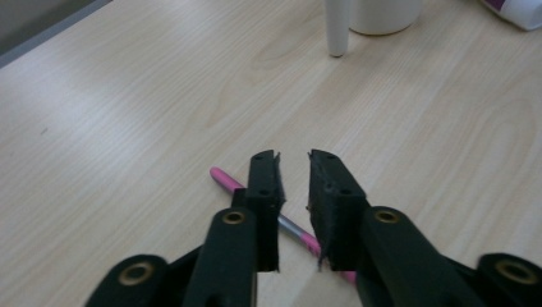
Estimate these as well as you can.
Any idea how far the spot at (x=123, y=209) is from the spot at (x=0, y=147), in cm?
17.9
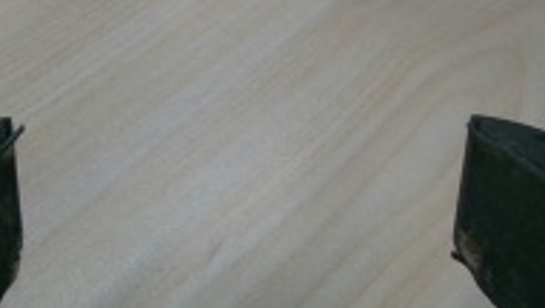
Any idea how far the spot at (x=540, y=158) is from the spot at (x=29, y=252), in cm?
9.9
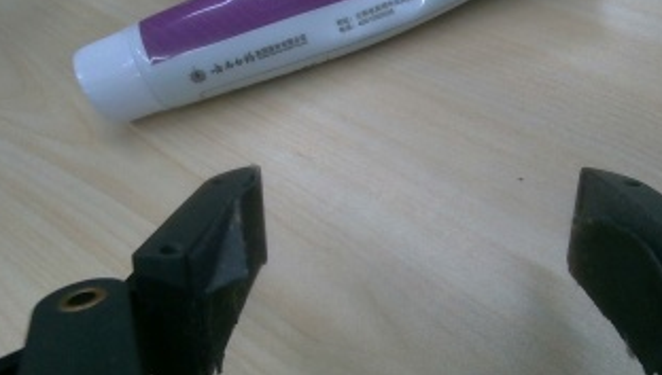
Any idea how far the spot at (x=238, y=115) is from the spot at (x=11, y=265), in cm?
8.3
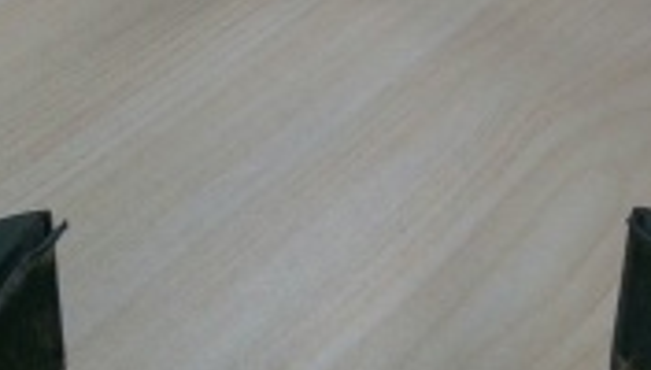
Any idea how far the spot at (x=282, y=305) is from the spot at (x=316, y=305), in cm?
0.6
